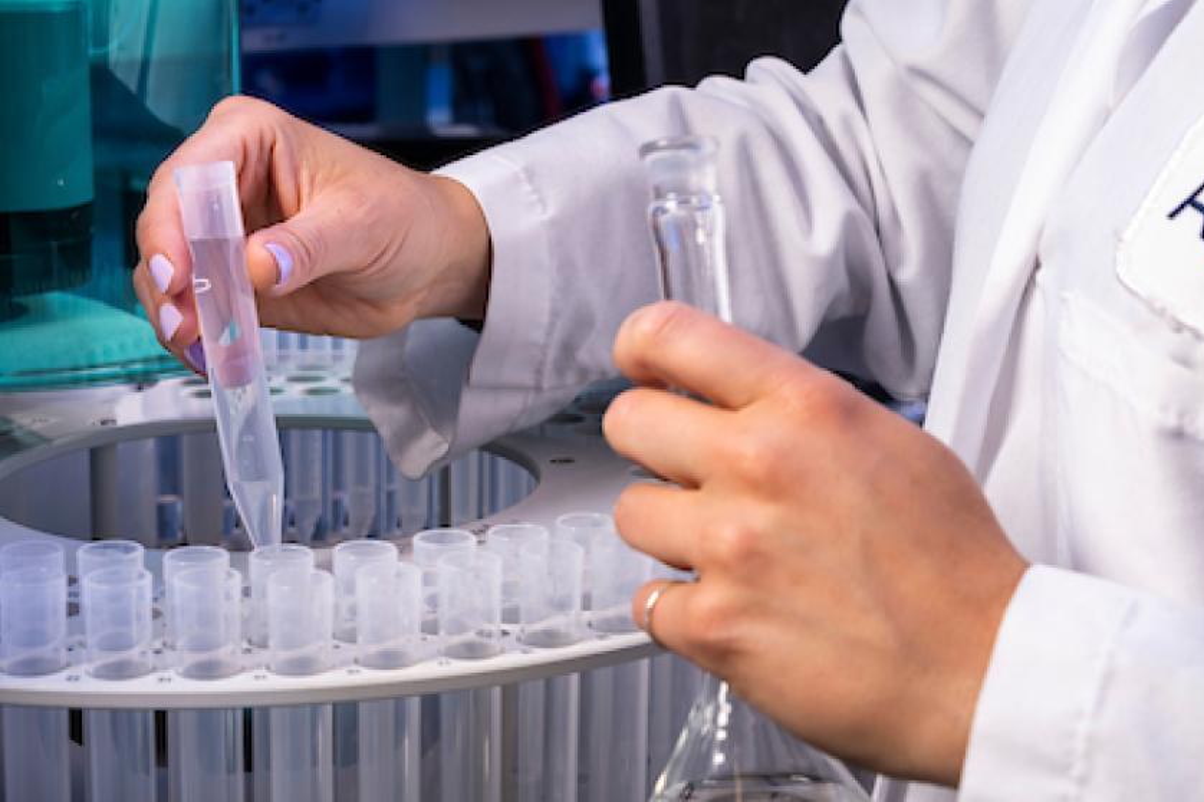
**Question:** Need depth of the spot at [451, 621] from the camera.
1. 850 millimetres 2. 557 millimetres 3. 365 millimetres
**Answer:** 1. 850 millimetres

**Question:** camera distance: the spot at [938, 634] less than the glass test tube seen at [233, 347]?
1. No 2. Yes
**Answer:** 2. Yes

**Question:** At what distance from the camera does the spot at [678, 628] appear?
1. 719 millimetres 2. 350 millimetres 3. 83 millimetres 4. 170 millimetres
**Answer:** 1. 719 millimetres

**Question:** Q: distance between the spot at [451, 621] and the glass test tube seen at [233, 347]?
1. 112 millimetres 2. 52 millimetres
**Answer:** 1. 112 millimetres

**Question:** Report the point-to-point distance between the spot at [938, 634] and the spot at [678, 628].
1. 69 millimetres 2. 129 millimetres
**Answer:** 1. 69 millimetres

**Question:** Where along the depth axis is the spot at [1203, 549], counting from the camera?
1. 1272 millimetres 2. 773 millimetres
**Answer:** 2. 773 millimetres

